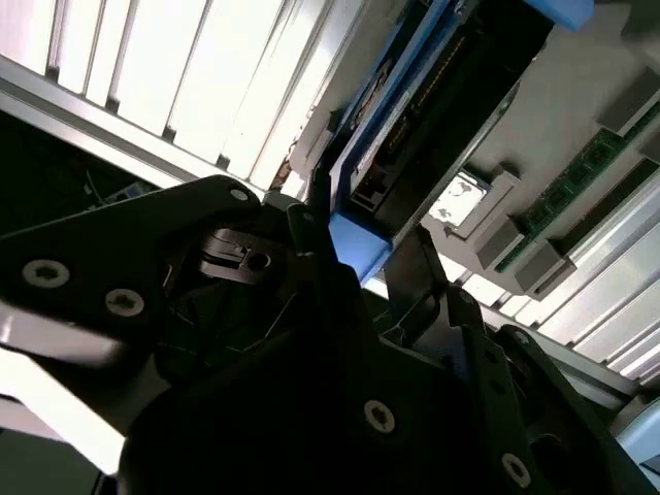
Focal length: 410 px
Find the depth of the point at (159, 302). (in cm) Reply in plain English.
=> Looking through the camera, the point at (159, 302) is about 7.0 cm away.
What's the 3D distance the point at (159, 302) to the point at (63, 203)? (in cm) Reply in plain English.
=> The segment joining the point at (159, 302) and the point at (63, 203) has a length of 141.6 cm.
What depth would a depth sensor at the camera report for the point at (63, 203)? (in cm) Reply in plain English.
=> The distance from the camera to the point at (63, 203) is 124.0 cm.
